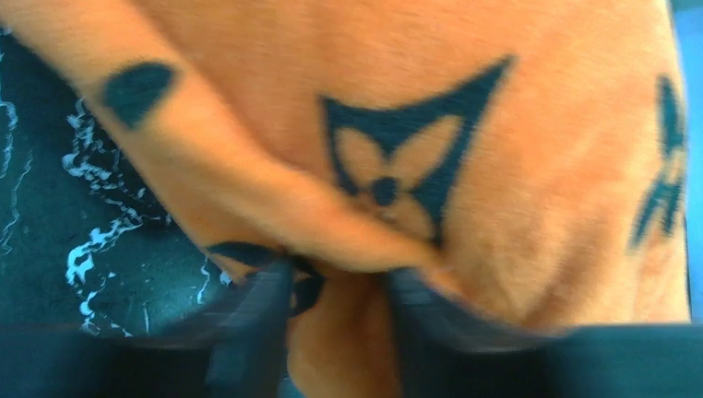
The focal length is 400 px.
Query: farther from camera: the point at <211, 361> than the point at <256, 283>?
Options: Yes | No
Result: No
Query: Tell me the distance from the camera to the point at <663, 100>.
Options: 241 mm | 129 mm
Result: 129 mm
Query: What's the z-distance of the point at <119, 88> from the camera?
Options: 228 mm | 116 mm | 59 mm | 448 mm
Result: 116 mm
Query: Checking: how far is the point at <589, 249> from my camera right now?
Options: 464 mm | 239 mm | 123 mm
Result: 123 mm
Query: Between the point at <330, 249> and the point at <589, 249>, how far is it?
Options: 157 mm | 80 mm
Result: 80 mm
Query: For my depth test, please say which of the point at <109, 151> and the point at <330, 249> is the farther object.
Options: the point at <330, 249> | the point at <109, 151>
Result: the point at <109, 151>
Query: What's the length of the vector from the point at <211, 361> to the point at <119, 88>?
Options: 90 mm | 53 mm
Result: 90 mm
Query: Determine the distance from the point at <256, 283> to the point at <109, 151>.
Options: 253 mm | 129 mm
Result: 253 mm
